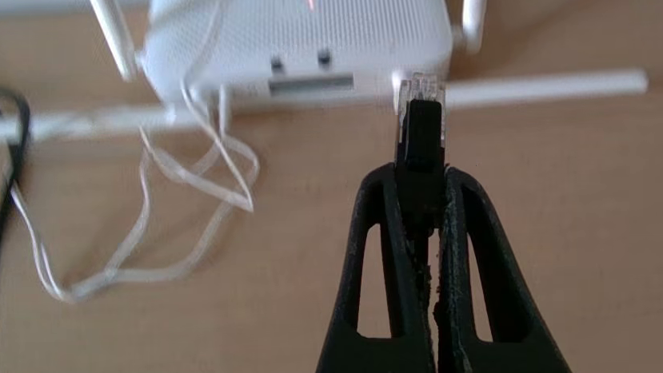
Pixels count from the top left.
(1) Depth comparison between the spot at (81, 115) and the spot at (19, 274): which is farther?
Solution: It's the spot at (81, 115).
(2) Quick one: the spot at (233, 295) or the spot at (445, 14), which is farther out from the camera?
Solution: The spot at (445, 14) sits farther back.
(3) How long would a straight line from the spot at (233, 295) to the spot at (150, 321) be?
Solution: Roughly 0.050 m in a straight line.
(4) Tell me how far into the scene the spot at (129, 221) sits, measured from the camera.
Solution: It's about 0.344 m away.
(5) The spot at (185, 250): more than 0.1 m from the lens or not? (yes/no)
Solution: Yes.
